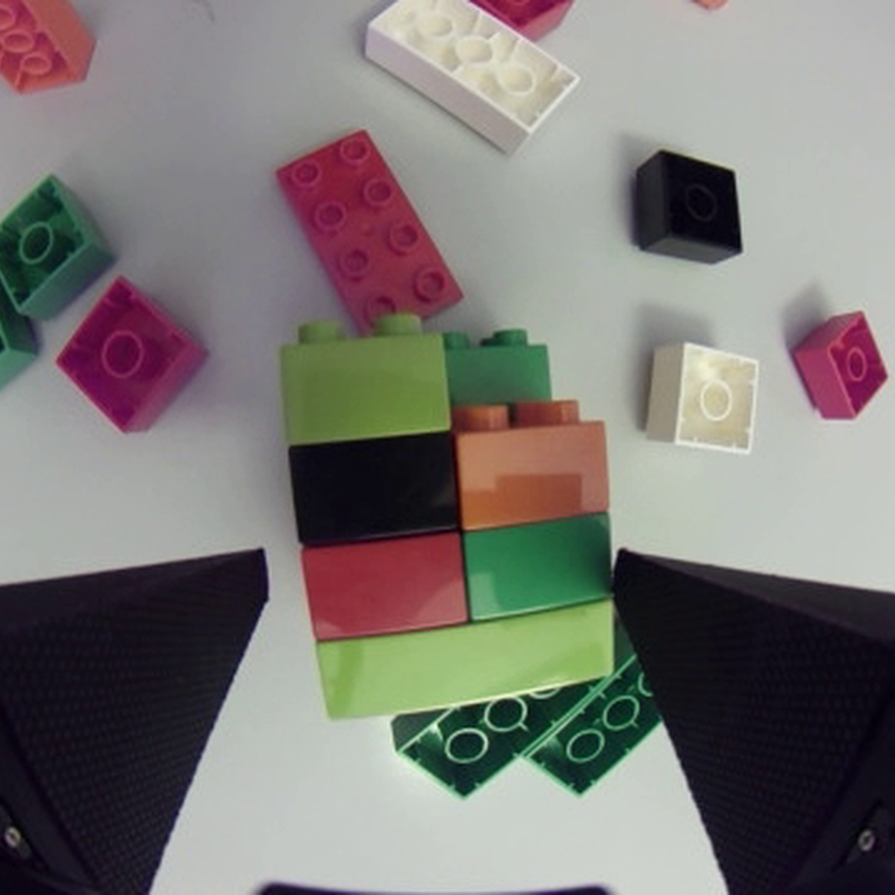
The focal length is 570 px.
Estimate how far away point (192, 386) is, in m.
0.159
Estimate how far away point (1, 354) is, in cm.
12.7
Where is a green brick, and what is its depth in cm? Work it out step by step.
Position in the image: (361, 384)
Opposite edges: (283, 385), (444, 371)
Apparent size = sqrt((444 - 283)**2 + (385 - 371)**2) = 162 px
Physical size ~ 3.1 cm
Distance = focal length * physical size / apparent size = 570 * 3.1 / 162 = 10.9 cm
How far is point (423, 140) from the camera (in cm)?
17.1
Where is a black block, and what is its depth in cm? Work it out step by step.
Position in the image: (374, 486)
Opposite edges: (295, 496), (453, 481)
Apparent size = sqrt((453 - 295)**2 + (496 - 481)**2) = 159 px
Physical size ~ 3.0 cm
Distance = focal length * physical size / apparent size = 570 * 3.0 / 159 = 10.8 cm
